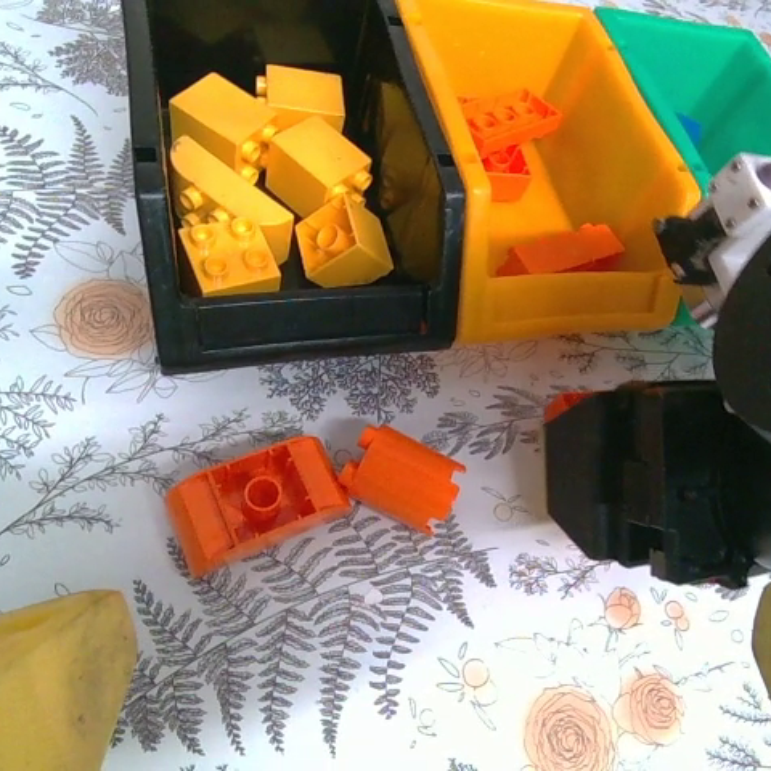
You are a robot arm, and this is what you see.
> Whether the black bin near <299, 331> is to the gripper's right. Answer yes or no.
No
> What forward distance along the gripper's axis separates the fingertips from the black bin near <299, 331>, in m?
Approx. 0.161 meters
